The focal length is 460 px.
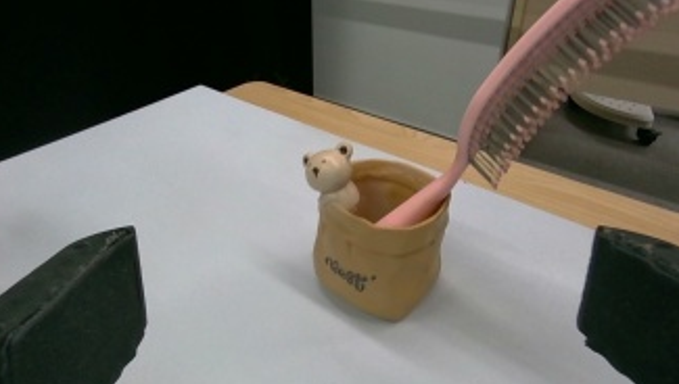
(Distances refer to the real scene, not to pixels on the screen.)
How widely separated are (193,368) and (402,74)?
57.88 inches

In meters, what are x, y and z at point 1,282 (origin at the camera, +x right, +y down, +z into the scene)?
(-0.252, 0.068, 0.322)

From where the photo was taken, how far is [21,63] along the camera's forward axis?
42.84 inches

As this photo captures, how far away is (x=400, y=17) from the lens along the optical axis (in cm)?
151.3

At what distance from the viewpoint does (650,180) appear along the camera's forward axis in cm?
150.8

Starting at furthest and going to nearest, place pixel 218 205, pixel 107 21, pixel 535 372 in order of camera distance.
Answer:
pixel 107 21, pixel 218 205, pixel 535 372

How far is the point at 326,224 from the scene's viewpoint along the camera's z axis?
27.3 centimetres

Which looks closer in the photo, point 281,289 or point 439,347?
point 439,347

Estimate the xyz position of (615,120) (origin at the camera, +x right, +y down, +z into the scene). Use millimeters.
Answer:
(1010, -263, 1716)

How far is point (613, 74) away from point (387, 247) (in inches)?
50.70

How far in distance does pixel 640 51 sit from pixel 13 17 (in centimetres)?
154.3

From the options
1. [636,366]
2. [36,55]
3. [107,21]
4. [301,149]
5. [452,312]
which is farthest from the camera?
[107,21]

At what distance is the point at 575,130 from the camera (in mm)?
1795

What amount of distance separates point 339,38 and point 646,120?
1134 millimetres

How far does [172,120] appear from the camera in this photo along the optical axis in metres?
0.549

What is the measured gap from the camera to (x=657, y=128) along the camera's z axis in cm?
177.6

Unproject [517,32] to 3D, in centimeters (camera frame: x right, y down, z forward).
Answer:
(50.2, -45.3, 132.8)

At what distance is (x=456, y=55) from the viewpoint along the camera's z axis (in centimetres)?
145.5

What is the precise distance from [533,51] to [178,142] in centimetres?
39.3

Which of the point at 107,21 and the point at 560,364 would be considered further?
the point at 107,21

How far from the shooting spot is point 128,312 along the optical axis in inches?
3.15

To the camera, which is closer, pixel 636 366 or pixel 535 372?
pixel 636 366

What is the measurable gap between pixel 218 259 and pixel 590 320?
0.288m
